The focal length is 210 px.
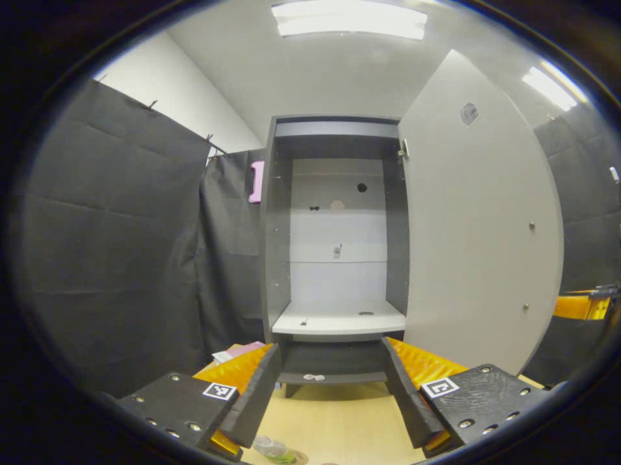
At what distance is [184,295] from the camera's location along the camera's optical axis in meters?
0.98

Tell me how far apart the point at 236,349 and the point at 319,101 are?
115.73 inches

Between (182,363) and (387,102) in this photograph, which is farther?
(387,102)

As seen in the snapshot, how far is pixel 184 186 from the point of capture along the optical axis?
3.607 ft

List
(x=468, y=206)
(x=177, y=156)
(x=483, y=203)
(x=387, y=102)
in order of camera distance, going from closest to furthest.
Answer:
(x=483, y=203)
(x=468, y=206)
(x=177, y=156)
(x=387, y=102)

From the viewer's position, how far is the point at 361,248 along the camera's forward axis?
0.76 metres

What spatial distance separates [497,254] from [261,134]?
3699 mm

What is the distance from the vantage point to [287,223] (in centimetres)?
73.9

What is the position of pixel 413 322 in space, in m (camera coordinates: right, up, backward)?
(0.241, -0.243, -0.402)

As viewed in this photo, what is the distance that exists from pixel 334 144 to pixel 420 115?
32.3cm

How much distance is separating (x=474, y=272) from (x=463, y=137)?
24.7cm

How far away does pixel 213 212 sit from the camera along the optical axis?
3.868 ft

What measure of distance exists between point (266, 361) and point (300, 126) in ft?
2.06

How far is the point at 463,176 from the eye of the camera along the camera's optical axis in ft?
0.84

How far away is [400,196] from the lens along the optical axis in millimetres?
570

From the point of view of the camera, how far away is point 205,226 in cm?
116.5

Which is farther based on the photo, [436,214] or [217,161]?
[217,161]

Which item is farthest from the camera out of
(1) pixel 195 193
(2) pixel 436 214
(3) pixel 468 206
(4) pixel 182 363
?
(1) pixel 195 193

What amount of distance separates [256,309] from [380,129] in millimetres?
1122

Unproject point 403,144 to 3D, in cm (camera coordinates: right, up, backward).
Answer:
(25.3, 27.8, -48.4)

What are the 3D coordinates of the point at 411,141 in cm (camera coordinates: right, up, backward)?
(25.6, 27.2, -44.1)

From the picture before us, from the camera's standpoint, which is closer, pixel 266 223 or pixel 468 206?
pixel 468 206

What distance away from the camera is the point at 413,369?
0.262 feet
